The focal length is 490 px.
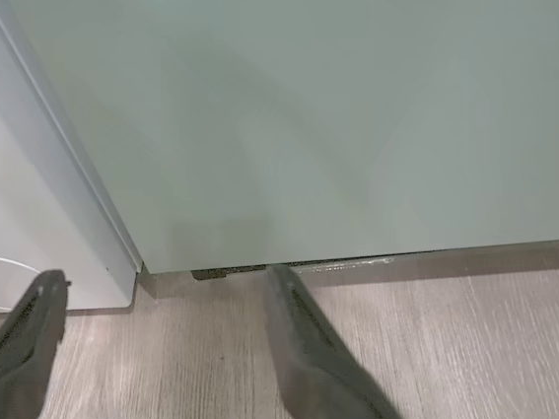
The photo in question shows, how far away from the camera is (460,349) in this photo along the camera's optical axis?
452mm

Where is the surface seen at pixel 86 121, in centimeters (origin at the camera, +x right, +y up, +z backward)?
(-11.1, 5.1, -26.3)

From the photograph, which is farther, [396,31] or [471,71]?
[471,71]

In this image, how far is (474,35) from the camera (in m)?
0.25

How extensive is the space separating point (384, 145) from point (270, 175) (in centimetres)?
7.0

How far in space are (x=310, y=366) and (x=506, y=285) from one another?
0.46 metres

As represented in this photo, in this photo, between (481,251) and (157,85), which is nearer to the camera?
(157,85)

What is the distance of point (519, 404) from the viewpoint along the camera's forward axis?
0.42 meters

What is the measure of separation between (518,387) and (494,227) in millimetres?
139

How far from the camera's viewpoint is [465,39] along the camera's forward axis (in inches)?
10.05

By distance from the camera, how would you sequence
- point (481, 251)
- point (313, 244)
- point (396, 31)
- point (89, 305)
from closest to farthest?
point (396, 31)
point (313, 244)
point (89, 305)
point (481, 251)

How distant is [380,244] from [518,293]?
0.16 meters

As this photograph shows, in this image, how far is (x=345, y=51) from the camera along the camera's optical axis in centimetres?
25.1

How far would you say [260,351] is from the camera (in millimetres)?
453

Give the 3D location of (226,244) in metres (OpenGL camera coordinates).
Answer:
(-0.042, -0.028, -0.382)

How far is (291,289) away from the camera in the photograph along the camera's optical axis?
0.09 m

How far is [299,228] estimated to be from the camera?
0.37 m

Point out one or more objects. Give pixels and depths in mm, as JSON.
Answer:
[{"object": "pale green cabinet", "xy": [368, 46], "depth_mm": 250}, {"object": "wood-grain floor", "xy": [516, 402], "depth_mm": 425}]
